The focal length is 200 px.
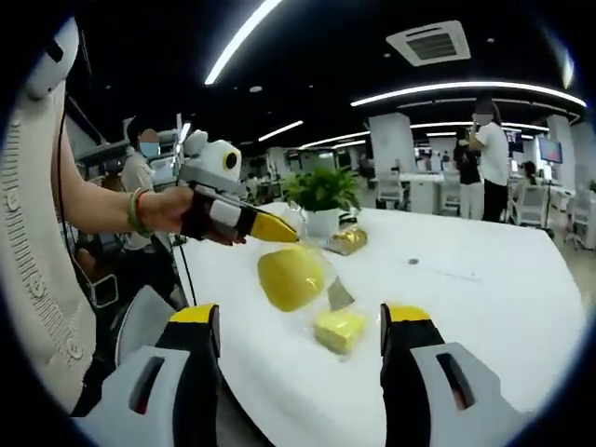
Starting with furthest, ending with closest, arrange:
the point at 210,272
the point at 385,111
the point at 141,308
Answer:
the point at 385,111 → the point at 210,272 → the point at 141,308

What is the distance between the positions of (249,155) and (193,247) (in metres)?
4.879

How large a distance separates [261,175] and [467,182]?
192.82 inches

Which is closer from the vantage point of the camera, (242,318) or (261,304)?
(242,318)

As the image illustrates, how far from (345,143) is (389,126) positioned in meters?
1.398

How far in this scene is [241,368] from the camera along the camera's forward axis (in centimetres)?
27.8

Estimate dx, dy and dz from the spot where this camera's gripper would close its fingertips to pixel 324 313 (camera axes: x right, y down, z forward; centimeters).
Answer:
(3.9, 13.2, 23.5)

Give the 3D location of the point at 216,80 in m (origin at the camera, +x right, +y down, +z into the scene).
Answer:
(-1.199, -2.025, 2.135)

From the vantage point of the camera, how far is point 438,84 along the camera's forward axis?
2194mm

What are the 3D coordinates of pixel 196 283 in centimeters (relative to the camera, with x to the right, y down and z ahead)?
(-36.8, 22.6, 60.8)

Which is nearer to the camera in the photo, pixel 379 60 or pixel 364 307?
pixel 364 307

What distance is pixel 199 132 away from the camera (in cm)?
21.9

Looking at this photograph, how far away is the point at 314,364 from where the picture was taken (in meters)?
0.279

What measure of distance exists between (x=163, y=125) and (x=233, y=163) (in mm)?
4422

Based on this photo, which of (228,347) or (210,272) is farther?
(210,272)

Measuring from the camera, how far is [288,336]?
358 millimetres

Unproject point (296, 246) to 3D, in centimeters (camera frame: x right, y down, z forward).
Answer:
(-0.3, 2.8, 21.4)

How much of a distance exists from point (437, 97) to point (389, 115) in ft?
5.017

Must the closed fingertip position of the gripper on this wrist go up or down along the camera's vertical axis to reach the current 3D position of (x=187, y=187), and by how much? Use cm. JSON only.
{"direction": "up", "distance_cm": 9.6}

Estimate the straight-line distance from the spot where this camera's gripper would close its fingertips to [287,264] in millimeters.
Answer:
82

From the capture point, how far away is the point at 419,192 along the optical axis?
8.844 feet

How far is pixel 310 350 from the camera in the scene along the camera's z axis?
31.4 centimetres

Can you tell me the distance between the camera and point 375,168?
16.301ft

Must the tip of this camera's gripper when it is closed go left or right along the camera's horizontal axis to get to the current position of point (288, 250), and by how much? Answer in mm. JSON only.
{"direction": "left", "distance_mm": 23}

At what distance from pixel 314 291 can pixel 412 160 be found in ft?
18.189

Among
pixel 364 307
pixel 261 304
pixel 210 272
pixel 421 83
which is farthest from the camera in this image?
pixel 421 83

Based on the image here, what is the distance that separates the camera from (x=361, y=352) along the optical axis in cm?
28.6
